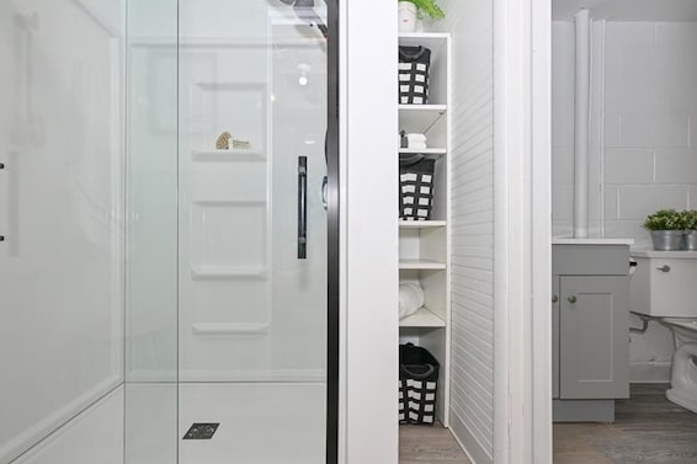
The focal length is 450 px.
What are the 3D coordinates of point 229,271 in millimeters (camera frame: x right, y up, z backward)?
(-410, -136, -1547)

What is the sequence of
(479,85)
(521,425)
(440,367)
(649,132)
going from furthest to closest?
1. (649,132)
2. (440,367)
3. (479,85)
4. (521,425)

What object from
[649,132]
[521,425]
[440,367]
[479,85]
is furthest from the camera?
[649,132]

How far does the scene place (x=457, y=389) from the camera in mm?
1967

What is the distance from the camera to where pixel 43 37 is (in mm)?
1598

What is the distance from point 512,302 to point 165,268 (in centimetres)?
111

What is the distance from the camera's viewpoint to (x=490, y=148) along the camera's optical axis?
5.41 feet

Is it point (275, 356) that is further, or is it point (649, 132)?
point (649, 132)

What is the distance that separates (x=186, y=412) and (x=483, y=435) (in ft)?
3.39

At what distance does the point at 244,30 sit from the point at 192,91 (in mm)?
283

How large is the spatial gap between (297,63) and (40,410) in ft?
4.96

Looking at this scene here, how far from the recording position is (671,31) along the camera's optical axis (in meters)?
2.77

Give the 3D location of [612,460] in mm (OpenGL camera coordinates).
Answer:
(999, -868, -1752)

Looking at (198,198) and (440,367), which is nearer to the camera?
(198,198)

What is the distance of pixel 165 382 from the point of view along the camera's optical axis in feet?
4.65

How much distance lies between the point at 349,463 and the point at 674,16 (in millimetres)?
3017

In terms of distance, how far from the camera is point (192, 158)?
59.1 inches

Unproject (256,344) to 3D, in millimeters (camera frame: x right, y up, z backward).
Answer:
(-321, -391, -1565)

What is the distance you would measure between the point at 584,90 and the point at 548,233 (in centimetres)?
159

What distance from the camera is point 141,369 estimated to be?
4.64 feet

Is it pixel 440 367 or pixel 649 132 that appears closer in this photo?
pixel 440 367

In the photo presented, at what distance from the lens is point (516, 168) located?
1464 mm

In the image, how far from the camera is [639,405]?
2357 mm
